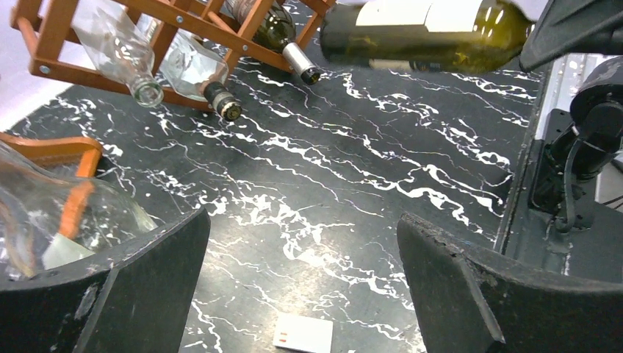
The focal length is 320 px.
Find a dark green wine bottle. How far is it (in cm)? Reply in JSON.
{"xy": [455, 36], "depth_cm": 30.0}
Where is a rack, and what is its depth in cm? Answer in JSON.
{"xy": [55, 26], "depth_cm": 31.6}
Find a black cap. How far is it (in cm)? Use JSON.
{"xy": [310, 76], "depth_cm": 49.0}
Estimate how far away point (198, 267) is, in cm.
13.9
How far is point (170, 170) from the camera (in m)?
0.443
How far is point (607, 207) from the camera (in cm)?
39.8
